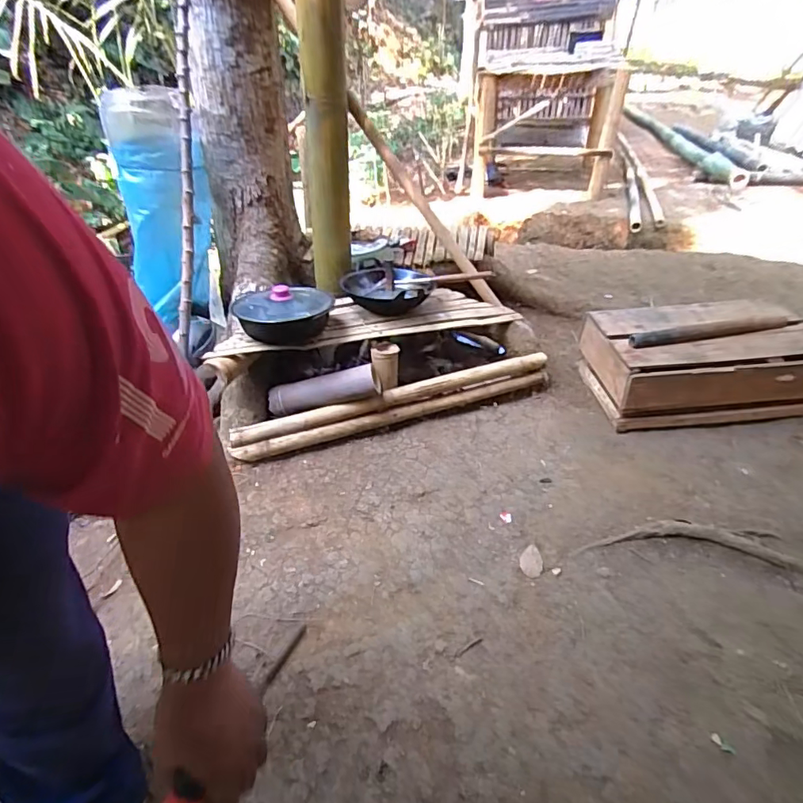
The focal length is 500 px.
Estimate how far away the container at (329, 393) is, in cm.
133.4
